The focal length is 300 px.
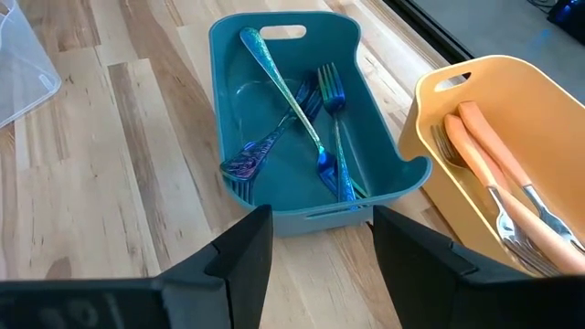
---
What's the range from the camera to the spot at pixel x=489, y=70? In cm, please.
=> 29.1
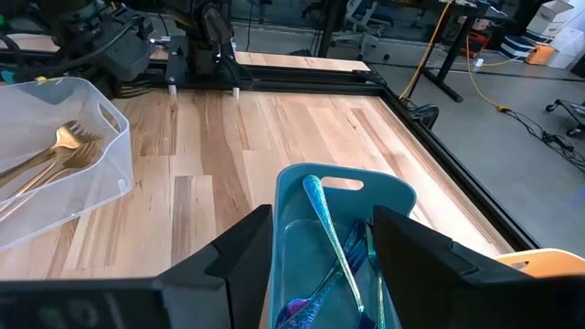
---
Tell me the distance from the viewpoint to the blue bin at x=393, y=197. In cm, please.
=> 31.5
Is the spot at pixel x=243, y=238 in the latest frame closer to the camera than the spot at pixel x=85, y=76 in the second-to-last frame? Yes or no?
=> Yes.
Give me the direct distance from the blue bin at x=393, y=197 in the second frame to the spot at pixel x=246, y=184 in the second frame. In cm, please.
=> 17.7
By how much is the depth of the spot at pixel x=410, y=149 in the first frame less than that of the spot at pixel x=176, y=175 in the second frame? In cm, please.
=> 9.1
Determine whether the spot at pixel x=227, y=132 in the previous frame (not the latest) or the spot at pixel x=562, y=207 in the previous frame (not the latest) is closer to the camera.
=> spot at pixel x=227, y=132 in the previous frame (not the latest)
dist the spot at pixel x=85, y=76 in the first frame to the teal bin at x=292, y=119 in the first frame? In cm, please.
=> 23.4
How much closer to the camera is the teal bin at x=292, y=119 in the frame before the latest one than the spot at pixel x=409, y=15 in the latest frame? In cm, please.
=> 310.8
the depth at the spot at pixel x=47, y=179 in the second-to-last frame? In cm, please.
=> 25.1
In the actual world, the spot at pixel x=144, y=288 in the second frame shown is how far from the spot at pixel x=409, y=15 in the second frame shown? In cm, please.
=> 398.4
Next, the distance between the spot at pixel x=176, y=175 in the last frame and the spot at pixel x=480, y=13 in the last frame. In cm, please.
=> 291.1
